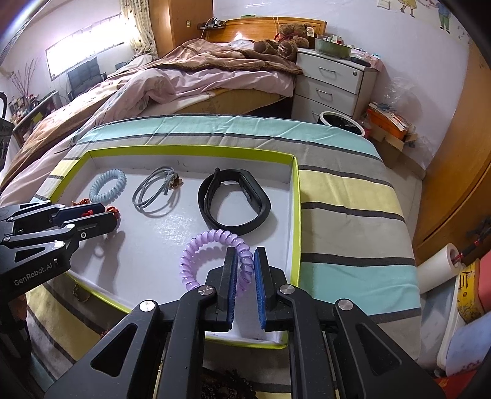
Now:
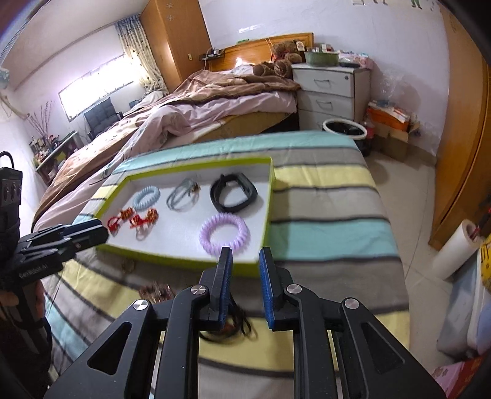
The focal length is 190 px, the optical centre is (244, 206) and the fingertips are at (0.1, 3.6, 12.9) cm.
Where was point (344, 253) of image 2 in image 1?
[375, 309]
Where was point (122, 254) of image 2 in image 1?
[71, 278]
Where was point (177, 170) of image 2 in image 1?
[153, 151]
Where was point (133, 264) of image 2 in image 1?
[87, 295]
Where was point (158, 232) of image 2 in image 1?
[120, 248]
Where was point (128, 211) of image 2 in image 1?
[82, 203]
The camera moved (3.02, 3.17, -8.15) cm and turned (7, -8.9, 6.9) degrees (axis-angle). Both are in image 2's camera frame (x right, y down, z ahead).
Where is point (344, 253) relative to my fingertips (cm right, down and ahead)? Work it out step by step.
In image 1: (375, 309)
Lens distortion: too large to triangulate
Estimated depth ≈ 15.7 cm
Right of the camera ≈ 9.5 cm
Down from the camera ≈ 4.5 cm
Offset = (right, down, depth) - fingertips = (9.5, 4.5, 15.7) - (0.1, 3.6, 12.9) = (9.4, 0.9, 2.8) cm
Between the fingers? no
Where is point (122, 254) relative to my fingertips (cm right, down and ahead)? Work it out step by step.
In image 1: (71, 278)
Lens distortion: too large to triangulate
Estimated depth ≈ 20.8 cm
Right of the camera ≈ -16.2 cm
Down from the camera ≈ 6.5 cm
Offset = (right, down, depth) - fingertips = (-16.2, 6.5, 20.8) - (0.1, 3.6, 12.9) = (-16.3, 2.9, 7.9) cm
Between the fingers? no
